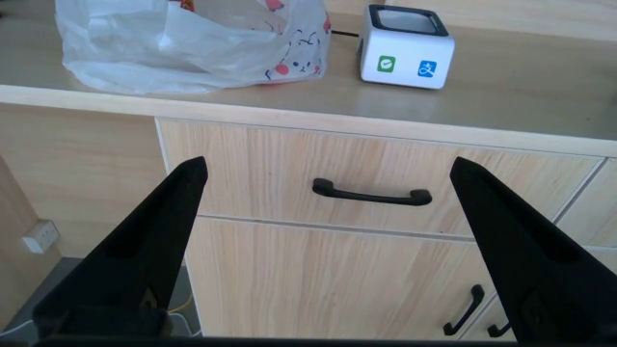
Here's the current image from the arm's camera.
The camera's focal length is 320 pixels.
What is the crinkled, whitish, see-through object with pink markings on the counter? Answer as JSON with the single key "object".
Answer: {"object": "plastic bag"}
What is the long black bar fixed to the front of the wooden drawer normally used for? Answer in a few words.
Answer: Pulling the drawer open
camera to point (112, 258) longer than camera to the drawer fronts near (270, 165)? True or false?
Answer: False.
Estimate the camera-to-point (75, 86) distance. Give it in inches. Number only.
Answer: 11.8
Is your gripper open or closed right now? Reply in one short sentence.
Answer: My gripper is open.
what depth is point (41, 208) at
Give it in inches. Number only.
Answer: 40.3
